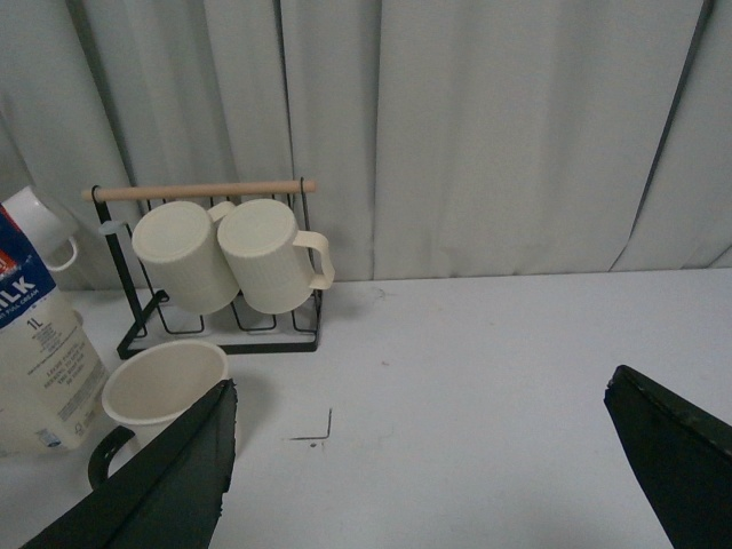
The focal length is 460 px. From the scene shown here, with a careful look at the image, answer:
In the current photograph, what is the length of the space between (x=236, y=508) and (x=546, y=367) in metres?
0.332

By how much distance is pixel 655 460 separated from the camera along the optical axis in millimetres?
85

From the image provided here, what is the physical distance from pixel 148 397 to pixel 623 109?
0.557 meters

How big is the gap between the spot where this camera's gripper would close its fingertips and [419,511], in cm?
29.2

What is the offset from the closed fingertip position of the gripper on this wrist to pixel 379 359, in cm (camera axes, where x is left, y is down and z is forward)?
(-0.6, 6.5, 39.9)

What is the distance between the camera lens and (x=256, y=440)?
16.03 inches

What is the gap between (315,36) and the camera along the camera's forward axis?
442mm

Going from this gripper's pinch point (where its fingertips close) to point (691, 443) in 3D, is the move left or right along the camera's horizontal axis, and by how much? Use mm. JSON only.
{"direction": "right", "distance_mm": 48}

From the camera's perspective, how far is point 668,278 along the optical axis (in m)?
0.635

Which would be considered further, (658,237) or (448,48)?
(658,237)

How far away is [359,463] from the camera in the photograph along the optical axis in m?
0.385

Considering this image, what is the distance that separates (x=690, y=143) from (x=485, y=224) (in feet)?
0.792

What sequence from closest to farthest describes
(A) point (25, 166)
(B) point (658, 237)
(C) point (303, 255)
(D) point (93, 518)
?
(D) point (93, 518) → (C) point (303, 255) → (A) point (25, 166) → (B) point (658, 237)

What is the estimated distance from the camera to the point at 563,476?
14.54 inches

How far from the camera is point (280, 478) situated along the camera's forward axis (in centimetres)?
37.3

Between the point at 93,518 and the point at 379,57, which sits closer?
the point at 93,518

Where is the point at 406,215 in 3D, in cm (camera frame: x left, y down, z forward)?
(-5.0, -8.0, 56.8)

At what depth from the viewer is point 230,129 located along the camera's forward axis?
0.488 m

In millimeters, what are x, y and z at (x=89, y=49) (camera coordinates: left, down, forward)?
(287, -239, 467)

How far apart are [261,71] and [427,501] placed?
425 millimetres

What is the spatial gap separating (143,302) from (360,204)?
1.008 ft

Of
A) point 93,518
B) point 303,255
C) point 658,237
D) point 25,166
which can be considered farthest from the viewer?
point 658,237

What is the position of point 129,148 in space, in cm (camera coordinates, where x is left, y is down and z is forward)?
(27.2, -15.2, 52.0)

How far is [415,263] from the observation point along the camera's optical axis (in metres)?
0.620

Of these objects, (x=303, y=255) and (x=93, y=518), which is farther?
(x=303, y=255)

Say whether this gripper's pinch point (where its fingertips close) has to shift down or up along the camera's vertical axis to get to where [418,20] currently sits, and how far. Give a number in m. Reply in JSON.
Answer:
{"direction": "up", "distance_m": 0.275}

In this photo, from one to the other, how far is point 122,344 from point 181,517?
50.0cm
